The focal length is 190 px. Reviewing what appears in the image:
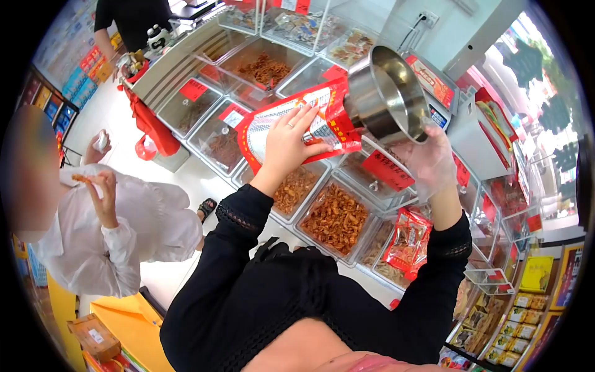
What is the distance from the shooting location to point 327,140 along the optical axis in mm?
330

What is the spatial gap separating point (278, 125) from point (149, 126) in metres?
0.94

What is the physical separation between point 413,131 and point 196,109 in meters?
1.11

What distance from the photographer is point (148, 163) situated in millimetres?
982

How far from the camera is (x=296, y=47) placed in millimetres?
665

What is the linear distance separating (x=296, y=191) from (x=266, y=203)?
52.8 centimetres

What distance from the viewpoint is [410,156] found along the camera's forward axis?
0.28 metres

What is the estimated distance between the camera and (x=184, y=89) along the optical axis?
78.1 cm

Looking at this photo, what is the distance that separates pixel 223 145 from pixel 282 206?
43.4 centimetres

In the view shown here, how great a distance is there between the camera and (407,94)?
0.890ft

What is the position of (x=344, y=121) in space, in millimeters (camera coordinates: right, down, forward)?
(71, -96, 285)

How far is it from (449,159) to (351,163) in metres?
0.59

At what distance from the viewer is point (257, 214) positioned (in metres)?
0.34

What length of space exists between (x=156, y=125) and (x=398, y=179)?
3.763 feet

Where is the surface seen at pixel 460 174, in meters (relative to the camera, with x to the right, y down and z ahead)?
(0.674, -0.035, 0.592)

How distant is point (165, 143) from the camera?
929 mm

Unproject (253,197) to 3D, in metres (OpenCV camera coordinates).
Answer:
(-0.081, 0.026, 0.334)

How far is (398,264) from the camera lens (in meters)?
0.64
